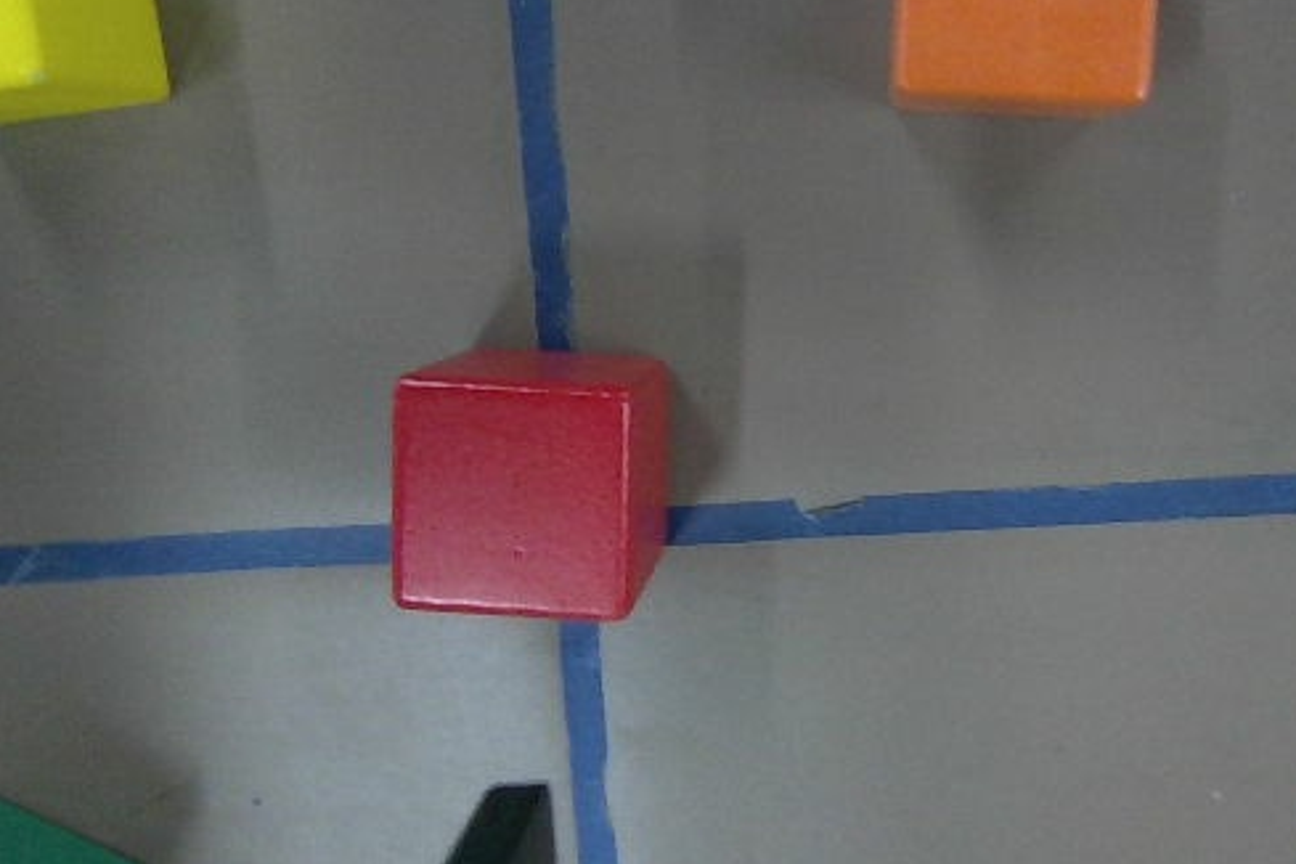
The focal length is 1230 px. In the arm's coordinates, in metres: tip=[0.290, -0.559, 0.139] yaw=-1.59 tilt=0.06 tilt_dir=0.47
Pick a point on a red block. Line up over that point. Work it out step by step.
Red block: pixel (534, 478)
Going straight down, the gripper lands at: (896, 563)
Offset right in the picture ≈ -0.075 m
Offset up in the picture ≈ 0.030 m
Picture right, in the arm's axes = (cos(yaw), sin(yaw)) = (cos(-1.59), sin(-1.59)) = (-0.019, -1.000)
Picture up, in the arm's axes = (-sin(yaw), cos(yaw)) = (1.000, -0.019)
Move = offset right × picture right + offset up × picture up = -0.075 × (-0.019, -1.000) + 0.030 × (1.000, -0.019) = (0.031, 0.074) m
New position = tip + move = (0.290, -0.559) + (0.031, 0.074) = (0.321, -0.485) m
Length of the move = √(0.031² + 0.074²) = 0.080 m
Lined up already (within 0.02 m)? 0.080 ≥ 0.02, so no
